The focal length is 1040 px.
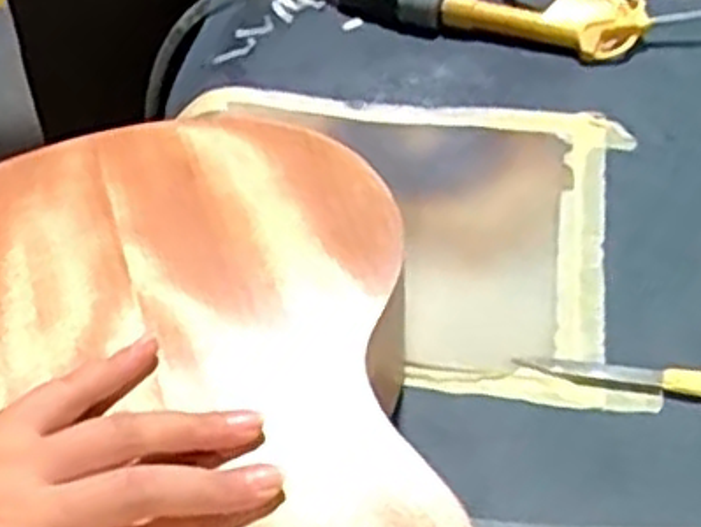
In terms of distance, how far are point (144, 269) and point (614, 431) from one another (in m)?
0.220

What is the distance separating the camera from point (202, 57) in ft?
2.379

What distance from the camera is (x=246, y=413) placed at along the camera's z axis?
372 mm

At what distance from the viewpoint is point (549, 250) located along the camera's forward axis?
1.807 feet

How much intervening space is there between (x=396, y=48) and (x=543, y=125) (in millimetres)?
133

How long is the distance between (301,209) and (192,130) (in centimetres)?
7.6

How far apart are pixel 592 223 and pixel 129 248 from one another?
0.257m

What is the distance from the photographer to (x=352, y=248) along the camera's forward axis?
445 millimetres

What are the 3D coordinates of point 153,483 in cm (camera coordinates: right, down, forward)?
(-6.4, 7.2, 33.5)

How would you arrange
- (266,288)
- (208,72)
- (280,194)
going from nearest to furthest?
(266,288)
(280,194)
(208,72)

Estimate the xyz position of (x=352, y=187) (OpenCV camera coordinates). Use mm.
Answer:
(1, -34, 469)

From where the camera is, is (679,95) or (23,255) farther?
(679,95)

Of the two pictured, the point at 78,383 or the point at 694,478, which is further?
the point at 694,478

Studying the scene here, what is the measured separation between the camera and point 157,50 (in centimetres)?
86.9

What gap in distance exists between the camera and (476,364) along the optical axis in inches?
19.74

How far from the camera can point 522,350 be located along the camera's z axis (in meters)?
0.499

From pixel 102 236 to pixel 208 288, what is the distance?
0.057m

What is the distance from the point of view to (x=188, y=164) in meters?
0.481

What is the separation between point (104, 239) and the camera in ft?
1.468

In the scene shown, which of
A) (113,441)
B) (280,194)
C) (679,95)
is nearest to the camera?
(113,441)

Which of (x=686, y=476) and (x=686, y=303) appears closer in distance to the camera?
(x=686, y=476)

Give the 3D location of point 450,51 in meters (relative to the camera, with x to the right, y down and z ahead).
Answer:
(0.067, -0.142, 0.706)

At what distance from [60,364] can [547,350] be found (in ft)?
0.745
